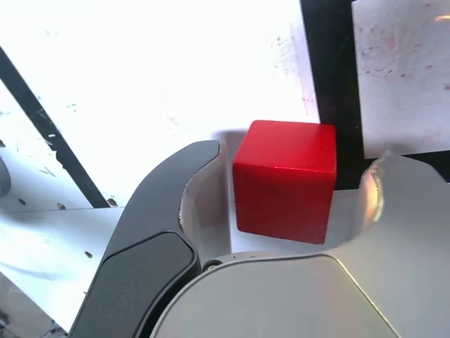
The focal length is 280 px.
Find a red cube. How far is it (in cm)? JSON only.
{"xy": [284, 181], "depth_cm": 11.0}
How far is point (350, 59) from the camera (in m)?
0.113
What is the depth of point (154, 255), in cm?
6.9
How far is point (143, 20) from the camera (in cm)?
13.0
